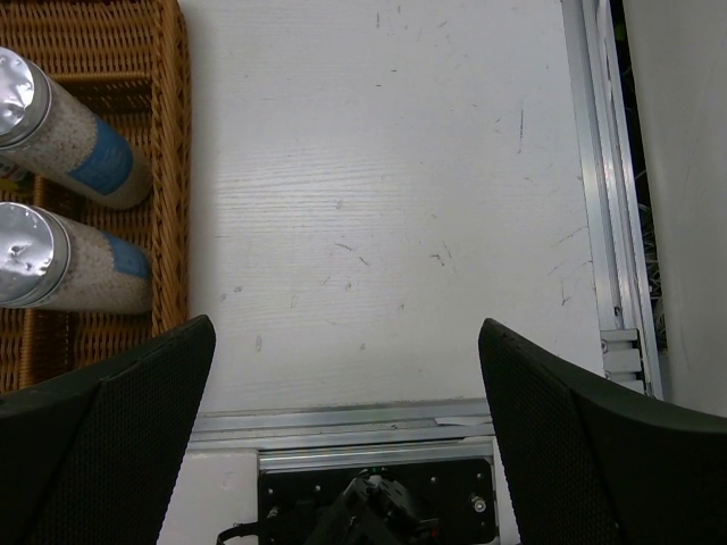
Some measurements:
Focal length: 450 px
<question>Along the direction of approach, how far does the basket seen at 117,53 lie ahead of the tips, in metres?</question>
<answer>0.341 metres</answer>
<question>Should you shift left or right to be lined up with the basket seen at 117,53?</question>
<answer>left</answer>
